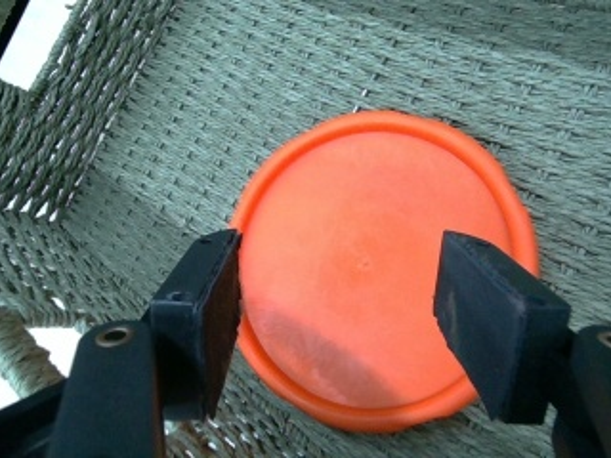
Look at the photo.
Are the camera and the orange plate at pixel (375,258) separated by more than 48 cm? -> No.
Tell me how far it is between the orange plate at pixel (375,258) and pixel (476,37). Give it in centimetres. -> 12.5
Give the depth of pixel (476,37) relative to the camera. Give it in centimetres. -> 21.3
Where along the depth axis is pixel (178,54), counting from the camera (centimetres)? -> 30.6
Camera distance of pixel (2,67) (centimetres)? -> 42.6
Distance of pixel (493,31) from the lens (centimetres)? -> 20.9
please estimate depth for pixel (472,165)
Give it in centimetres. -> 18.4
